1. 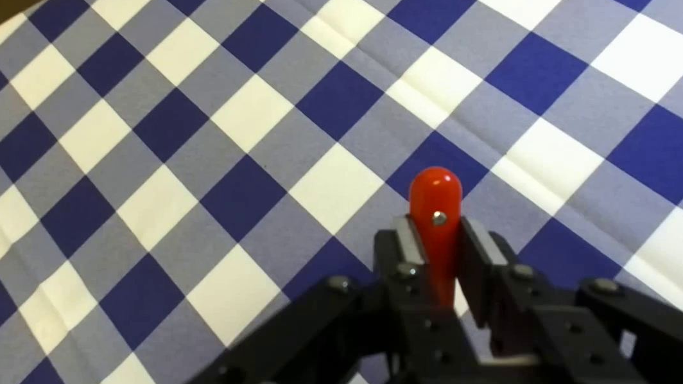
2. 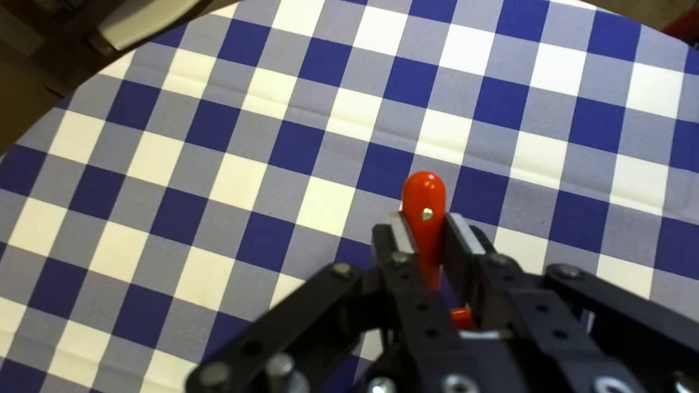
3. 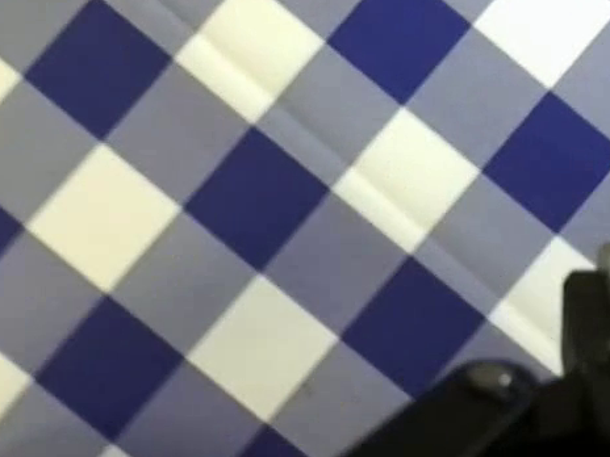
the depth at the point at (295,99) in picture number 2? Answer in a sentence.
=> The estimated depth of the point at (295,99) in picture number 2 from the camera is 37.9 cm.
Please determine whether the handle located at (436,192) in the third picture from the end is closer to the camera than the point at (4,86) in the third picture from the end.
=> yes
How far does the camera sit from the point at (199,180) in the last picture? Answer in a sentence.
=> The depth of the point at (199,180) in the last picture is 40.7 cm.
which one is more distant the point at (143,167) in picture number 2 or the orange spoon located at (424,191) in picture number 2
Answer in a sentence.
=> Out of the point at (143,167) in picture number 2 and the orange spoon located at (424,191) in picture number 2, the one further from the camera is the point at (143,167) in picture number 2.
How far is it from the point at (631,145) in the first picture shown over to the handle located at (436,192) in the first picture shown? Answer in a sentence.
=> Taking depth into account, the point at (631,145) in the first picture shown and the handle located at (436,192) in the first picture shown are 16.6 cm apart.
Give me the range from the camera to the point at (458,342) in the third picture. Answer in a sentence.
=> The point at (458,342) in the third picture has a depth from the camera of 39.0 cm.
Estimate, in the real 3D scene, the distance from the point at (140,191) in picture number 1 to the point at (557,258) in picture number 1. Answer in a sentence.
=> The point at (557,258) in picture number 1 lies at a distance from the point at (140,191) in picture number 1 of about 26.7 cm.
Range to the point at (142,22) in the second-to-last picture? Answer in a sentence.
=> The distance from the camera to the point at (142,22) in the second-to-last picture is 76.1 cm.
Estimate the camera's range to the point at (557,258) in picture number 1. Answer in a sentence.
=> Seen from the camera, the point at (557,258) in picture number 1 lies at a depth of 24.9 cm.
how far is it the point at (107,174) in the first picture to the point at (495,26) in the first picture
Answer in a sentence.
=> Measured point to point, the point at (107,174) in the first picture and the point at (495,26) in the first picture are 28.5 cm apart.
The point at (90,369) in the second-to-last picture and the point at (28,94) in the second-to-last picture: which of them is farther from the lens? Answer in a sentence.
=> Between the point at (90,369) in the second-to-last picture and the point at (28,94) in the second-to-last picture, the more distant from the lens is the point at (28,94) in the second-to-last picture.
